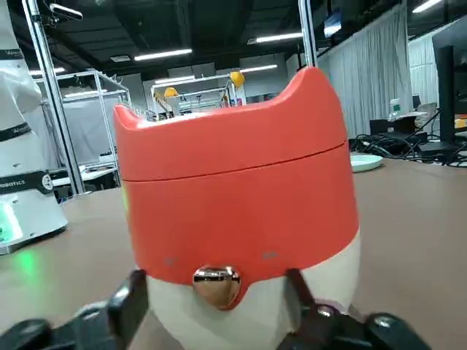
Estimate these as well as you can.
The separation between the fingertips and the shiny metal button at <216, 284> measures 0.006 m.
